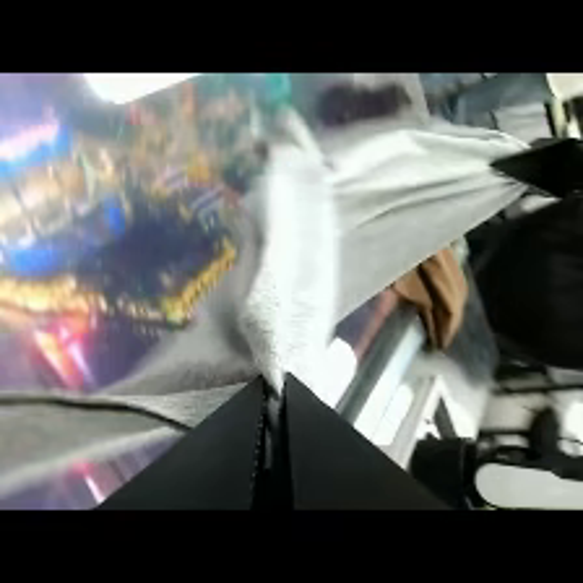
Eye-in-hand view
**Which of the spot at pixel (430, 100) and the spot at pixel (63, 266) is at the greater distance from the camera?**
The spot at pixel (430, 100)

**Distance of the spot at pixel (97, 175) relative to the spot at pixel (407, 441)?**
Approximately 57.8 centimeters

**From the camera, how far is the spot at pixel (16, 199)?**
Approximately 43.3 centimeters

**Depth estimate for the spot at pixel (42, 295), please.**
Approximately 43.8 centimeters

